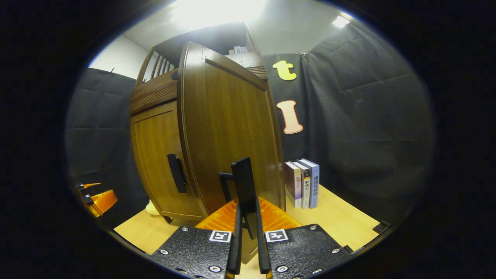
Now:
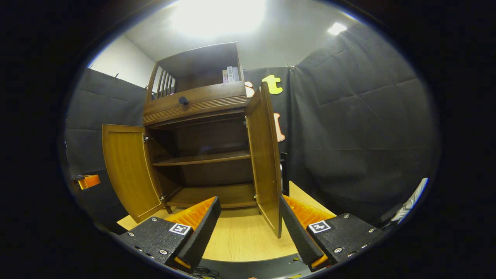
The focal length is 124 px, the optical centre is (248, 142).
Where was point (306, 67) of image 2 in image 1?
[321, 52]
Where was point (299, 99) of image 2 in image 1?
[316, 85]
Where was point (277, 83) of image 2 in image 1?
[290, 69]
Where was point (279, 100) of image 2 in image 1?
[293, 87]
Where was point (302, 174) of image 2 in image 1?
[324, 169]
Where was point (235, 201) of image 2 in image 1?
hidden
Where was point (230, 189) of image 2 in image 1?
hidden
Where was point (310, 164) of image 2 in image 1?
[333, 158]
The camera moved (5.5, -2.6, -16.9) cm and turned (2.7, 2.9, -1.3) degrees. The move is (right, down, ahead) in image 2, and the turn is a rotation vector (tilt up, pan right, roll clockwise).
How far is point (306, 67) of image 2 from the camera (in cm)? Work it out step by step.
Same point in image 1: (321, 52)
Lens distortion: too large to triangulate
Estimated depth ≈ 88.3 cm
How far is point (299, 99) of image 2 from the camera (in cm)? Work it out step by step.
Same point in image 1: (316, 85)
Lens distortion: too large to triangulate
Estimated depth ≈ 108.0 cm
